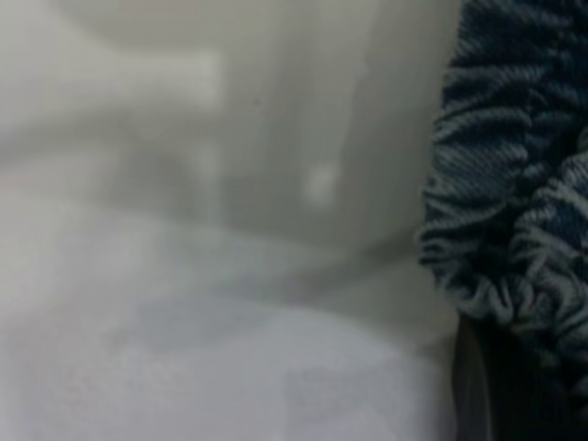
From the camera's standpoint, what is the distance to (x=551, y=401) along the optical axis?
0.094m

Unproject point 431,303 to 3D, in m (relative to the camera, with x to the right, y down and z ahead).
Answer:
(0.027, 0.016, 0.115)

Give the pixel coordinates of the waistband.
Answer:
(514, 212)

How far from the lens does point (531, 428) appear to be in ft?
0.277

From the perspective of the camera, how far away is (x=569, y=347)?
0.103 metres

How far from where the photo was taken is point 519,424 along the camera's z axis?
8.6 cm

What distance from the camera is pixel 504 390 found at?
95mm

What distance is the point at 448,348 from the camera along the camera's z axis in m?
0.118

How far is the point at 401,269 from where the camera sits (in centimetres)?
11.3

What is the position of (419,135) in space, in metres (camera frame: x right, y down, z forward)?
(0.023, -0.018, 0.108)

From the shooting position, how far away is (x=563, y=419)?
0.088 metres
